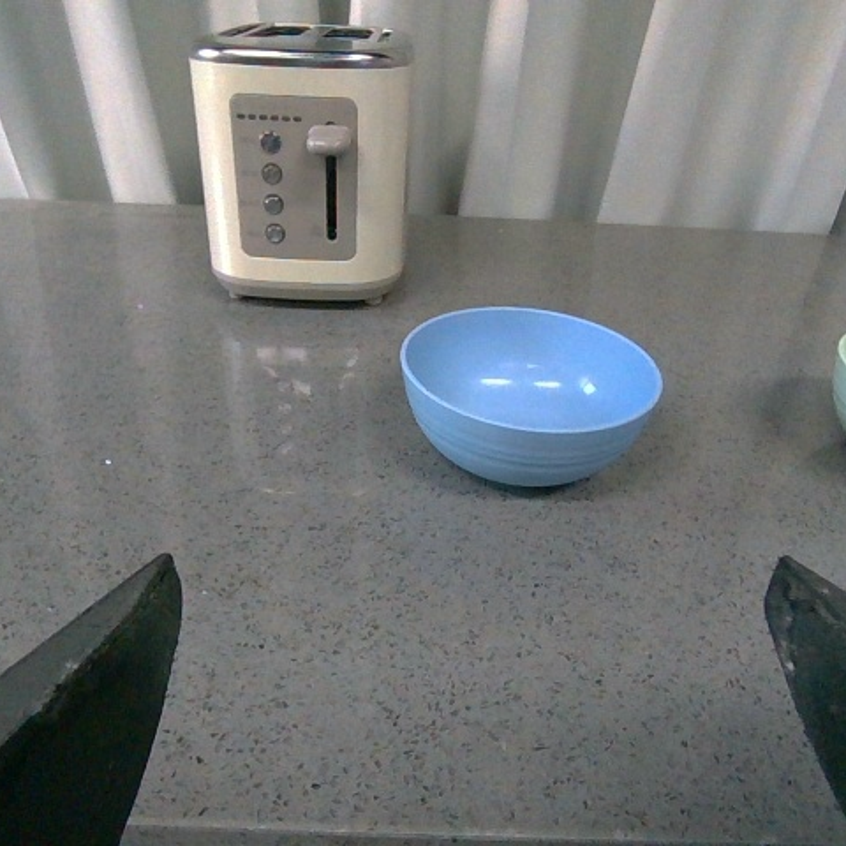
Query: Relative to the gripper, how far over to the left or right is the blue bowl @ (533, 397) (centimetres)?
Result: Just about 7.2 centimetres to the right.
Query: By how much should the gripper move forward to bring its tips level with the blue bowl (centimetres)?
Result: That'd be 30.5 centimetres.
